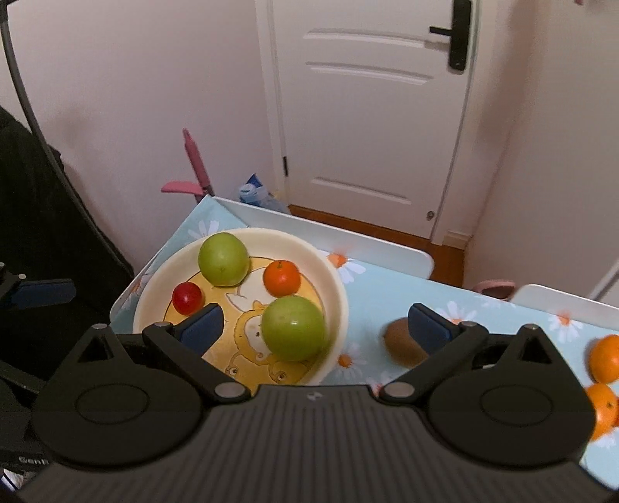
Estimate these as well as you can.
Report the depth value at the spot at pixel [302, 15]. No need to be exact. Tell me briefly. About 86cm.
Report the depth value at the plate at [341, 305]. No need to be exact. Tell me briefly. About 24cm.
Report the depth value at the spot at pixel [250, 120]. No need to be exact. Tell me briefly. About 113cm.
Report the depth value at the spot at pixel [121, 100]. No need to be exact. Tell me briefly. About 56cm.
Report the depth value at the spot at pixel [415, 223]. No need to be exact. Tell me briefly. About 133cm.
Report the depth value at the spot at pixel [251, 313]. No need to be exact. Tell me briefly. About 27cm.
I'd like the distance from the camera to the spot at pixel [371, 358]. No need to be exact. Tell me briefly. Roughly 24cm from the viewpoint.
